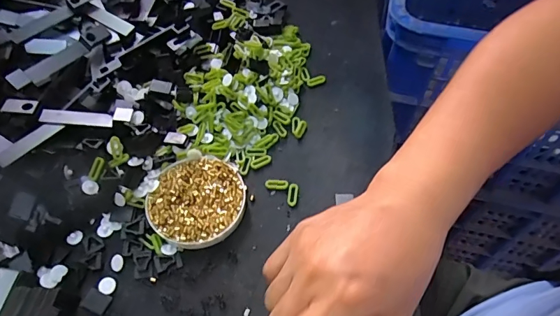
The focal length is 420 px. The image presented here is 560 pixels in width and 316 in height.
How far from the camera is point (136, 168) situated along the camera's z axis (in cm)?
33.8

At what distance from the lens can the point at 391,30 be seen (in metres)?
0.451

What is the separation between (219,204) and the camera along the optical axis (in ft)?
1.075

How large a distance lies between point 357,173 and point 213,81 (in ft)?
0.499

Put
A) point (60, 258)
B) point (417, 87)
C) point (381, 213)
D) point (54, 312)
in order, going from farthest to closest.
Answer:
point (417, 87), point (60, 258), point (54, 312), point (381, 213)

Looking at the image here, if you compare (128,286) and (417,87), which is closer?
(128,286)

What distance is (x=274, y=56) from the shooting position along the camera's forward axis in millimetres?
406

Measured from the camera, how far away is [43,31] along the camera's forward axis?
40.5cm

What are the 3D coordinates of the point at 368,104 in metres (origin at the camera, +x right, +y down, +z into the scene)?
(0.083, -0.050, 0.397)

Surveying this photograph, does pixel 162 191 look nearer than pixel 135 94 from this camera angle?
Yes

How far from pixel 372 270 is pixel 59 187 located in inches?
9.61

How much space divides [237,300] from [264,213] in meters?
0.071

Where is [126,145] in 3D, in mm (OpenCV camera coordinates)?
(-126, -10, 345)

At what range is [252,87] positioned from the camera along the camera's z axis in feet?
1.251

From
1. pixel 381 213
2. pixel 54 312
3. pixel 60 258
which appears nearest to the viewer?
pixel 381 213

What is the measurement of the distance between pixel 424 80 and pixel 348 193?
8.25 inches

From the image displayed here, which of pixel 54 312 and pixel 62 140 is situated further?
pixel 62 140

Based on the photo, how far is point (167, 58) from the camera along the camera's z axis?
15.54 inches

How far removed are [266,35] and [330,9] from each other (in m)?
0.104

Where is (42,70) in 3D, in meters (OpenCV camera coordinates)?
(-0.206, -0.075, 0.365)

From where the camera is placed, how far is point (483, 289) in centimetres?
40.0

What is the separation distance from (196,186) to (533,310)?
275mm

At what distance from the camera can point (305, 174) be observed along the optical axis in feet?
1.164
